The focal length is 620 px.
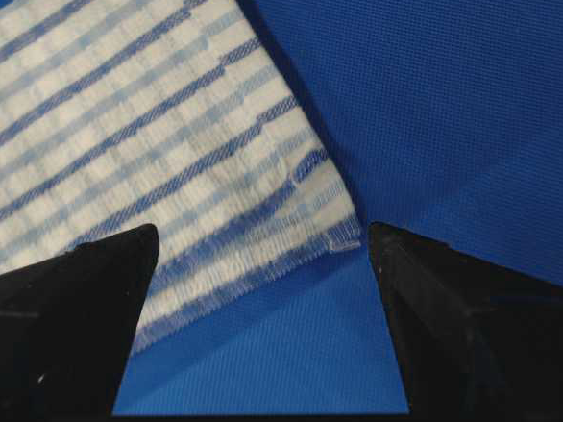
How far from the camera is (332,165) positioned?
22.3 cm

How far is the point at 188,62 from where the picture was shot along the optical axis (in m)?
0.236

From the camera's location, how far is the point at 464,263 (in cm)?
11.5

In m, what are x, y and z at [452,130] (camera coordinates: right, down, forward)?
(0.061, -0.029, 0.223)

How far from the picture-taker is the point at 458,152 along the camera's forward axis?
221 mm

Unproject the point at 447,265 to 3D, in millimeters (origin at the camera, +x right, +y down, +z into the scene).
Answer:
(30, 10, 114)

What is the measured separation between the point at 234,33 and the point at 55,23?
7.1 centimetres

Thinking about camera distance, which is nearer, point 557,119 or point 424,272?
point 424,272

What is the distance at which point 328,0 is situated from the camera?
0.237 meters

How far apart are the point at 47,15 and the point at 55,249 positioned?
0.300ft

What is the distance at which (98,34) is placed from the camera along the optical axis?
240 millimetres

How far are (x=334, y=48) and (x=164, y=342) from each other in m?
0.124

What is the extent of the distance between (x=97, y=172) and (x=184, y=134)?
3.5cm

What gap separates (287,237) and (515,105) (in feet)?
0.306

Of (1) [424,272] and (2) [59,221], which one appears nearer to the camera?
(1) [424,272]

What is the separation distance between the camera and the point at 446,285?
10.3 centimetres

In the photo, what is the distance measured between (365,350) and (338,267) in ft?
0.096

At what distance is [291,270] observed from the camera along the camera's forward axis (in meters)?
0.219

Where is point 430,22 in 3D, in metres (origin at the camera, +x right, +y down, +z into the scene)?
(0.055, -0.070, 0.232)

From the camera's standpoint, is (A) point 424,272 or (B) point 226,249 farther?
(B) point 226,249

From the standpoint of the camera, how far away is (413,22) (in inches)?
9.15
